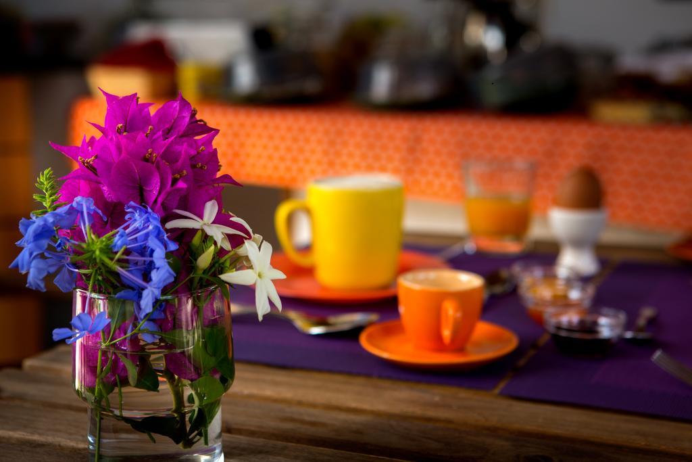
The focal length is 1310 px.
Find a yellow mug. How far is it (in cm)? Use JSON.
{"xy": [349, 230], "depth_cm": 117.0}
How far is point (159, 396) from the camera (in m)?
0.802
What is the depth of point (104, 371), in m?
0.803
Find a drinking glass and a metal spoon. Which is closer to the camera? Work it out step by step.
Drinking glass: at (498, 204), depth: about 141.5 cm
Metal spoon: at (316, 321), depth: about 109.1 cm
Depths: 109.1 < 141.5
Closer: metal spoon
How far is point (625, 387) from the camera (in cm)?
96.7
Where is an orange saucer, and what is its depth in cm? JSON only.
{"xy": [324, 294], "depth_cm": 115.8}
